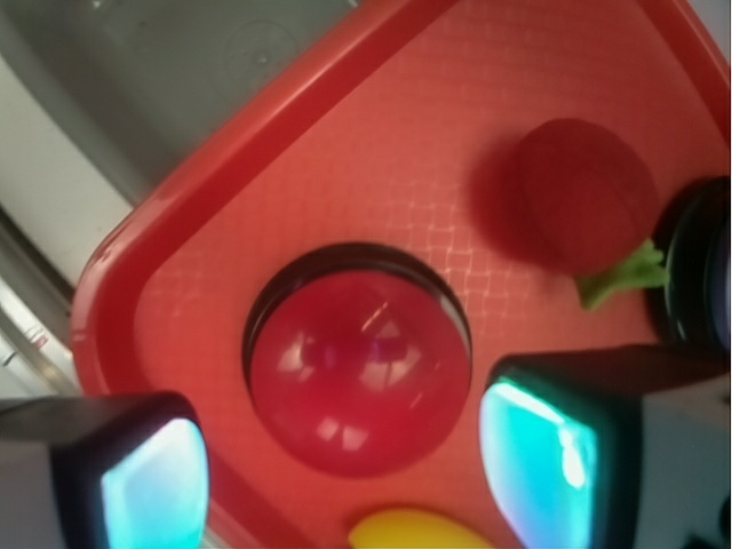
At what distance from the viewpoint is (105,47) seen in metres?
0.140

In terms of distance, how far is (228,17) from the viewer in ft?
0.460

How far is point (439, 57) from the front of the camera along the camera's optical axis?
141mm

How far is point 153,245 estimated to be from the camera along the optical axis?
0.137 meters

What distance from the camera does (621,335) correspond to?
0.154m

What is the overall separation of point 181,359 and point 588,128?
16.8cm

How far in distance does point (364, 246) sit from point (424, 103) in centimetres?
6.0

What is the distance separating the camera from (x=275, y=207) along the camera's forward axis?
0.478 feet

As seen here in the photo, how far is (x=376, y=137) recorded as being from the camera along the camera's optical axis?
144 mm

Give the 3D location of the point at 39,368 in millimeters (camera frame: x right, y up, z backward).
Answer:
(-121, -35, -139)

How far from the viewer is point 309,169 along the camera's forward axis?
14.4 cm

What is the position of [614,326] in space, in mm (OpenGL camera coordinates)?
(113, -20, -154)

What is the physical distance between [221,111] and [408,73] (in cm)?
7.4

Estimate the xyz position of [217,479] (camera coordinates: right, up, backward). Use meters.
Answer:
(-0.053, -0.082, -0.151)

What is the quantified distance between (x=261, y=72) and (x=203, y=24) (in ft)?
0.100

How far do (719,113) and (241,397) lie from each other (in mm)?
240

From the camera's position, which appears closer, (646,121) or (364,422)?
(364,422)

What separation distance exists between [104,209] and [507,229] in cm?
16.0

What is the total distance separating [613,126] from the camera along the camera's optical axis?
0.145 meters

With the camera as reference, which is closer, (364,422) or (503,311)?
(364,422)

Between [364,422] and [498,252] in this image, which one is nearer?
[364,422]
